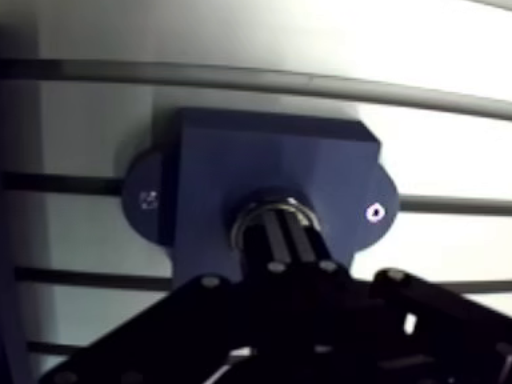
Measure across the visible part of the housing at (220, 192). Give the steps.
True size ≈ 11.2 cm
Endpoints: (122, 203), (387, 174)
Size in the image = √((387 − 122)² + (203 − 174)²) = 267 px
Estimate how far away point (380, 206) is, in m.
0.209
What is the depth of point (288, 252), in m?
0.149
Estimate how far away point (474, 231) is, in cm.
22.8
